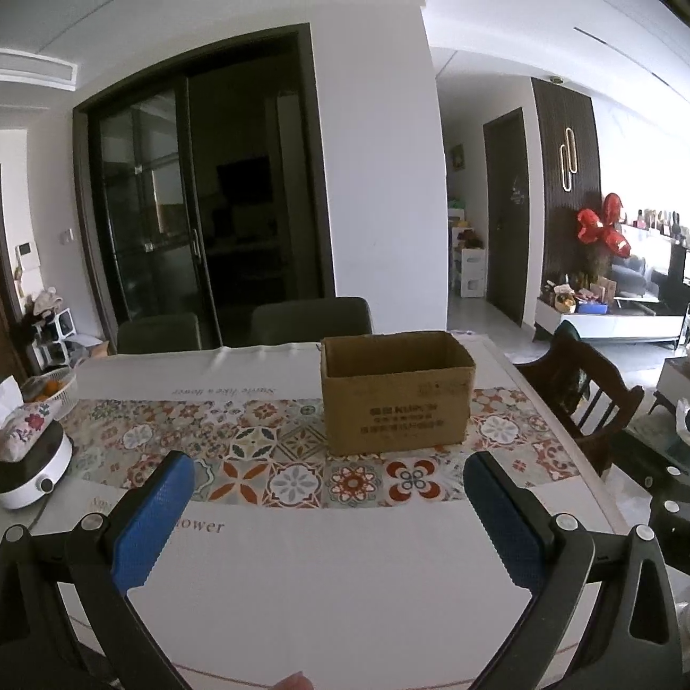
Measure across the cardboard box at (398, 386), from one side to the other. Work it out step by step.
Real span ≈ 20.4 cm
Opposite edges: (395, 334), (403, 450)
Apparent span = √((403 - 395)² + (450 - 334)²) = 116 px
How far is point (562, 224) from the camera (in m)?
1.983
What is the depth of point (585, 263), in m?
2.081
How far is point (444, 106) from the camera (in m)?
2.714
